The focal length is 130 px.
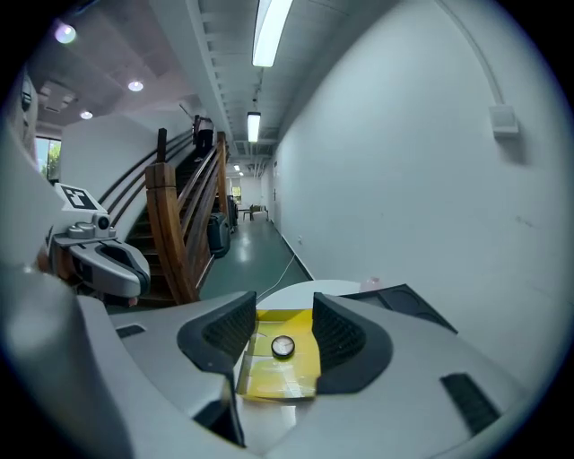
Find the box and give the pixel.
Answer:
(273, 376)

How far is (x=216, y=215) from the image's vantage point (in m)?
2.130

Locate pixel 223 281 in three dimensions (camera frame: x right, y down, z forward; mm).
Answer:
(-814, 721, 1583)

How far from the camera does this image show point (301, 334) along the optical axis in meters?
0.273

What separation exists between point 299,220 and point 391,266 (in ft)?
4.824

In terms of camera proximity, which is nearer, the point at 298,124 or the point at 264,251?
the point at 298,124

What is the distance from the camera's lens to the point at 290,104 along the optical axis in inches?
75.48

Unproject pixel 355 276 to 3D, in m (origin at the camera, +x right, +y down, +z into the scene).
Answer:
(0.471, 0.345, 0.836)

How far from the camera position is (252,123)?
1.968m

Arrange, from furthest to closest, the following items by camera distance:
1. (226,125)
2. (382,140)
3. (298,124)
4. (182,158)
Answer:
(182,158) > (226,125) > (298,124) > (382,140)

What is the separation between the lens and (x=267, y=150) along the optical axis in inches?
151.09

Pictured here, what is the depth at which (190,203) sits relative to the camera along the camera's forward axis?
47.53 inches

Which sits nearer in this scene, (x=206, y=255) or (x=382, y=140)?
(x=382, y=140)

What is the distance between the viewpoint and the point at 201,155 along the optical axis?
3.258m

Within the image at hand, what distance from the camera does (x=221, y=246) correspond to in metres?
2.185

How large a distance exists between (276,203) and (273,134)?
6.017 ft

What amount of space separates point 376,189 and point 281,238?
2698 mm

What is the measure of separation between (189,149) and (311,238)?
4.788 m
